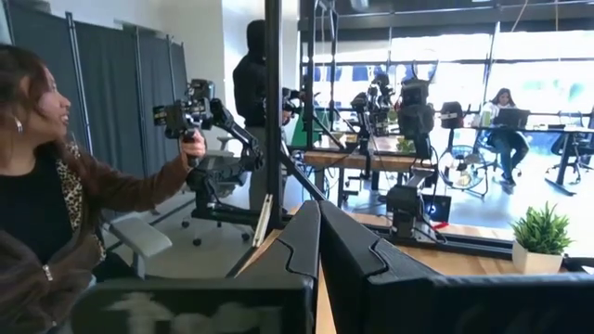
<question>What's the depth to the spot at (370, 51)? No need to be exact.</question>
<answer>Roughly 451 cm from the viewpoint.</answer>
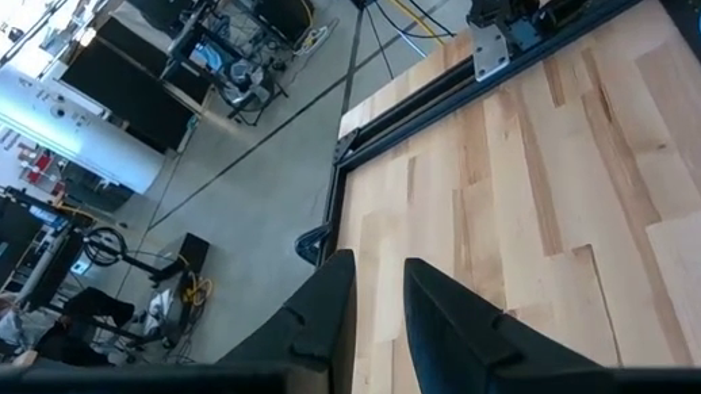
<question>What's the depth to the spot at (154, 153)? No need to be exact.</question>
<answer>Roughly 559 cm from the viewpoint.</answer>
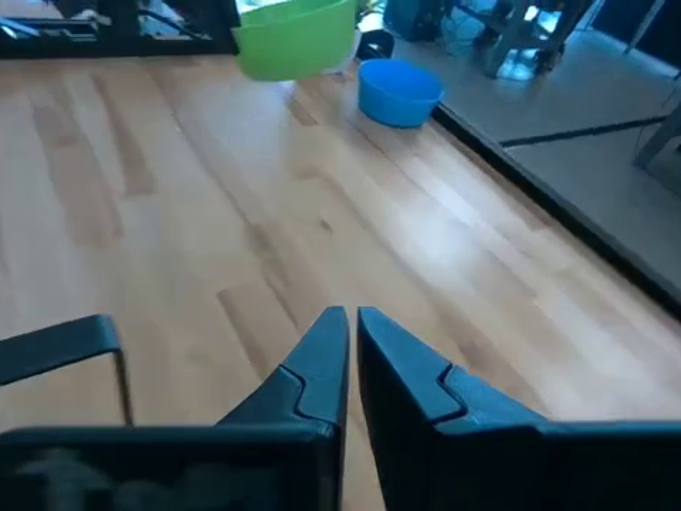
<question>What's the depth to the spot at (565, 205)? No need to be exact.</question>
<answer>Roughly 55 cm from the viewpoint.</answer>
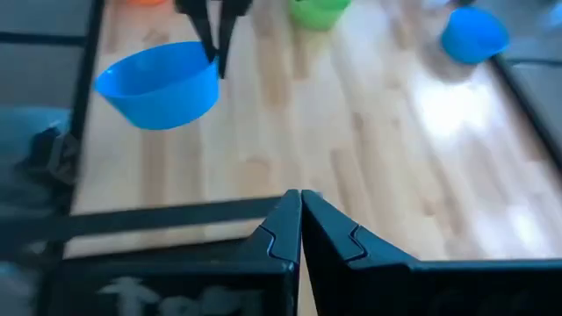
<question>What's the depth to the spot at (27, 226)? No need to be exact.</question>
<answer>Roughly 17 cm from the viewpoint.</answer>
